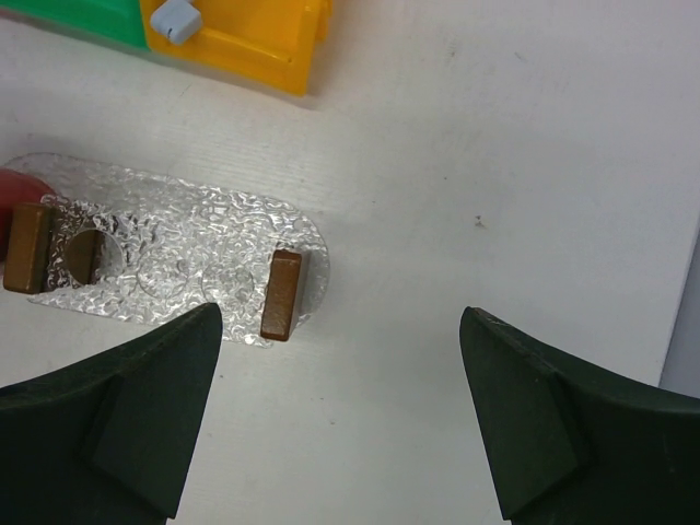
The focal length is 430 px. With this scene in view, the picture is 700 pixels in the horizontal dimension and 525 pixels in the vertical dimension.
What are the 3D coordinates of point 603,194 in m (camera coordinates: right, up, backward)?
(0.213, 0.056, -0.356)

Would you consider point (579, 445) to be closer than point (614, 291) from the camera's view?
Yes

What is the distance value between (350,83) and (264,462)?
327mm

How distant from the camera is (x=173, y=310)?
35.8 cm

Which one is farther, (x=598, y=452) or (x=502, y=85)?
(x=502, y=85)

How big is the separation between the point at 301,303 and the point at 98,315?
0.568 feet

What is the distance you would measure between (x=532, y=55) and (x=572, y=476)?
14.17 inches

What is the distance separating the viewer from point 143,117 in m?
0.351

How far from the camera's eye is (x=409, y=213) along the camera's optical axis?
1.170 feet

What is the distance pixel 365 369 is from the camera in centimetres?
36.4

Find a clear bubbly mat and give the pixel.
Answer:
(209,209)

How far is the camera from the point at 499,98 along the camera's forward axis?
35.1cm

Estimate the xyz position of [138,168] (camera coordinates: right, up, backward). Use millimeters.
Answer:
(-173, 76, -353)

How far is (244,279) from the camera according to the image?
0.355m

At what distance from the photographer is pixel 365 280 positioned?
360mm

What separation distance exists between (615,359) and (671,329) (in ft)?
0.177

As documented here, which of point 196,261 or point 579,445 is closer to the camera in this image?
point 579,445

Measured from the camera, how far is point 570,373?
85 millimetres
